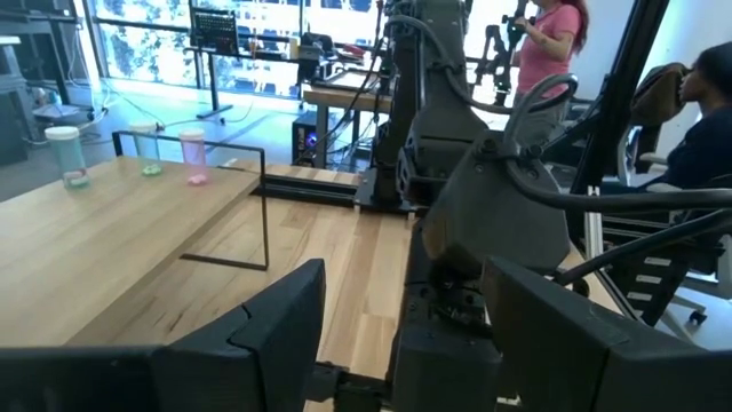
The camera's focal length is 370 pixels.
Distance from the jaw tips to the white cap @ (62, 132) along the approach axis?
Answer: Around 28.1 cm forward.
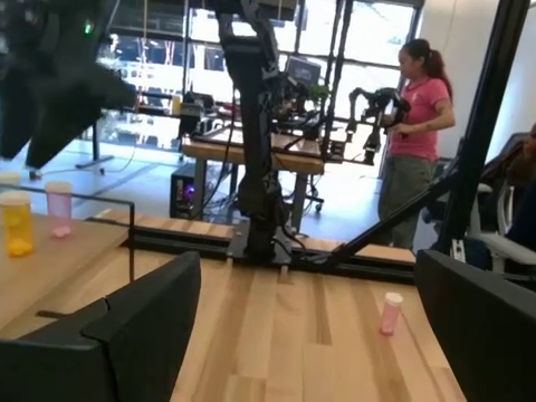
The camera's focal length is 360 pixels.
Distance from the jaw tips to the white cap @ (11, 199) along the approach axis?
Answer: Around 22.5 cm forward.
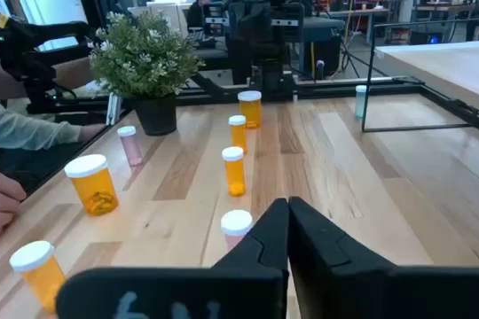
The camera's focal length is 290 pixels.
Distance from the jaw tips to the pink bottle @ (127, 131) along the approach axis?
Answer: Around 33.1 cm forward.
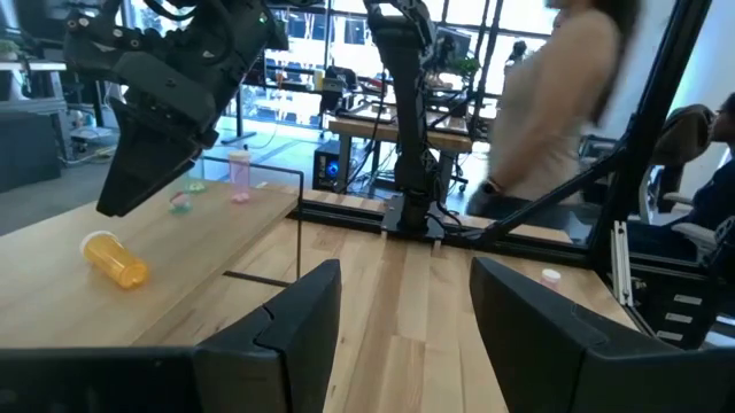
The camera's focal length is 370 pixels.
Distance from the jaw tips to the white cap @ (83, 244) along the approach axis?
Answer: Around 17.6 cm forward.
